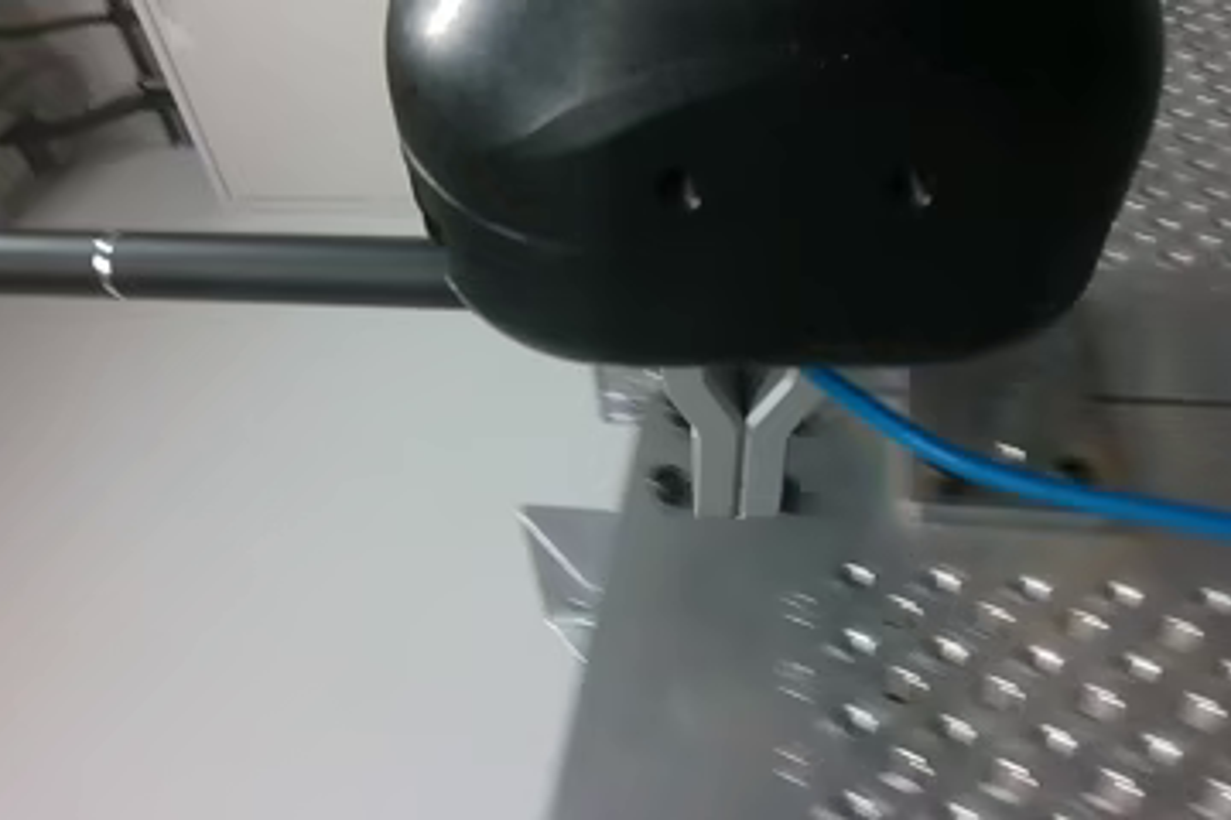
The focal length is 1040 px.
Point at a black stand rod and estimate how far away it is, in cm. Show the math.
Pixel: (117, 264)
Opposite edges: (192, 297), (194, 235)
Size in the image = sqrt((194 - 192)^2 + (297 - 235)^2) = 62 px
Physical size: about 2.6 cm
Distance from the camera = focal length * physical size / size in the image = 1040 * 2.6 / 62 = 43.6 cm
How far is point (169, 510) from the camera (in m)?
1.241
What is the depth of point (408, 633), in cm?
106.7
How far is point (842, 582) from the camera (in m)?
0.252
